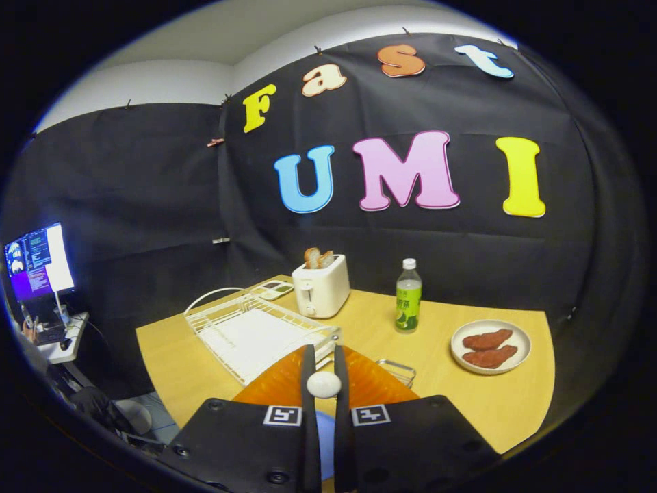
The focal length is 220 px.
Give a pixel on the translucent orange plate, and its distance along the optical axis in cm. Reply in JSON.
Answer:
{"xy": [274, 390], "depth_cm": 7.9}

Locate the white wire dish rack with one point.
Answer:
[256,333]

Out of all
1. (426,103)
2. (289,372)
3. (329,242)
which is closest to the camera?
(289,372)

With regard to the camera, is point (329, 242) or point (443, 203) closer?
point (443, 203)

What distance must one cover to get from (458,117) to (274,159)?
0.771 metres

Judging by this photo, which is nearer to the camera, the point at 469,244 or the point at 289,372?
the point at 289,372

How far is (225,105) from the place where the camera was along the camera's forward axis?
104.5 cm

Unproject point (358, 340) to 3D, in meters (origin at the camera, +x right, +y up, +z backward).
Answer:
(0.075, -0.261, -0.497)

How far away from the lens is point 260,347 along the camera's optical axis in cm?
46.9

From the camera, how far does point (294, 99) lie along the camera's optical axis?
797 mm

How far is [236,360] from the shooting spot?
415mm

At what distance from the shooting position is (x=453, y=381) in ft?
0.935

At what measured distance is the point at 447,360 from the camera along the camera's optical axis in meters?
0.352

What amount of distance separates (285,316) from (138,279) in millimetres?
800

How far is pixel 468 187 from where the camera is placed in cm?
56.5

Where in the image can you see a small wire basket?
[397,371]

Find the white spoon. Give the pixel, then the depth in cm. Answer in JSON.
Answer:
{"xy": [324, 385], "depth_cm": 8.1}

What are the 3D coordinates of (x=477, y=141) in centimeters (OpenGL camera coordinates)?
(46.1, 38.2, -50.8)

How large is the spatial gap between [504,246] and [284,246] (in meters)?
0.880

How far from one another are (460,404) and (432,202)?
0.618 m

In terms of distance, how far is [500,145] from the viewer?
0.468 metres

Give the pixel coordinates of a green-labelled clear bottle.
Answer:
(408, 296)
